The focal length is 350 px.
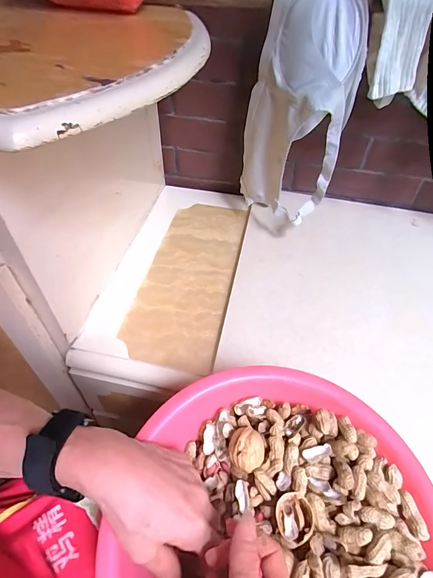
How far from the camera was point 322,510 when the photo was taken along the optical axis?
0.981 ft

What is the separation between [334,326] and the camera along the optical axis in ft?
1.65

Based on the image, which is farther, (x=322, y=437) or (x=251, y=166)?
(x=251, y=166)

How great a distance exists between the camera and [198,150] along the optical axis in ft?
2.31

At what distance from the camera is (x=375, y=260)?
605 millimetres

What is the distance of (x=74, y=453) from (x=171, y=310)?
29.2cm

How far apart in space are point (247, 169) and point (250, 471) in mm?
516

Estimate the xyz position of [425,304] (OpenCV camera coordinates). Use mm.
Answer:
(325, 24, 538)

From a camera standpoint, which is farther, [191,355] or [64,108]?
[191,355]

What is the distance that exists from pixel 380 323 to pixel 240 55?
508 mm

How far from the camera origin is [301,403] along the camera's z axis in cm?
35.5

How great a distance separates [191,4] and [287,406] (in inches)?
22.36

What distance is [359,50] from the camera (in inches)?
17.80

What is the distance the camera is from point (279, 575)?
0.791 feet

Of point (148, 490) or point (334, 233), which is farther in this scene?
point (334, 233)

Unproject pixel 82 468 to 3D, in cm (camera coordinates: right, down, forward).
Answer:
(-9.5, 12.7, 24.9)

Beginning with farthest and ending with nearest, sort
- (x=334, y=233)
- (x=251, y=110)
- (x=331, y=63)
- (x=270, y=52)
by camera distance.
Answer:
(x=334, y=233), (x=251, y=110), (x=270, y=52), (x=331, y=63)

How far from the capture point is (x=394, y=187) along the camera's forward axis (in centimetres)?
69.6

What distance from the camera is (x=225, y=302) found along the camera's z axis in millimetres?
542

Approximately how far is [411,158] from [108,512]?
2.364ft

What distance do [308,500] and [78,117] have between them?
1.183ft

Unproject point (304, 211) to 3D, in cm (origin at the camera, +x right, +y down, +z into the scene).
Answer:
(14.9, -13.1, 58.2)

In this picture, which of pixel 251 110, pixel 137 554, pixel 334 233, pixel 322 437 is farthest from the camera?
pixel 334 233
